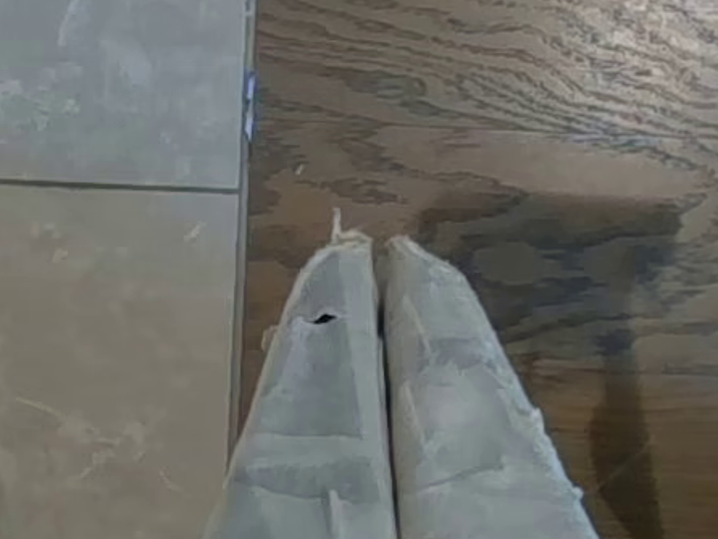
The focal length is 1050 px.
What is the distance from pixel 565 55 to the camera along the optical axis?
1.863 ft

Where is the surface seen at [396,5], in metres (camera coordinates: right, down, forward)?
(0.021, -0.140, 0.563)

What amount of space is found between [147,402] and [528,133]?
25.4 centimetres

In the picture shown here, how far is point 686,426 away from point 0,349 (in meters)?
0.38

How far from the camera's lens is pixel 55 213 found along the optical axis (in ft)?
1.83

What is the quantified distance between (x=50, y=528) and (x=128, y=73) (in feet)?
0.84

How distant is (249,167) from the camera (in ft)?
1.85

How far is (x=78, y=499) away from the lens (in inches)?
22.27

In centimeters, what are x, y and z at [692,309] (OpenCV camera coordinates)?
(18.3, 2.2, 57.7)

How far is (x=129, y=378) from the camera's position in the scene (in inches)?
22.19

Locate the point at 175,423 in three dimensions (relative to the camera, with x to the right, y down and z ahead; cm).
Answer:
(-10.0, 8.6, 56.6)

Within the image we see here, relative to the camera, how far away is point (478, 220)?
1.870 ft

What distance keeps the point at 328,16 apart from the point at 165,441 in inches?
9.74

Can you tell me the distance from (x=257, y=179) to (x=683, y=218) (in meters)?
0.23

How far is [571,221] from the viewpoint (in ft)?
1.88

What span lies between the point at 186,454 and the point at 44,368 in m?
0.09

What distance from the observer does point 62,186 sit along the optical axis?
557 mm

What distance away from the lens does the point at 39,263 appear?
558mm
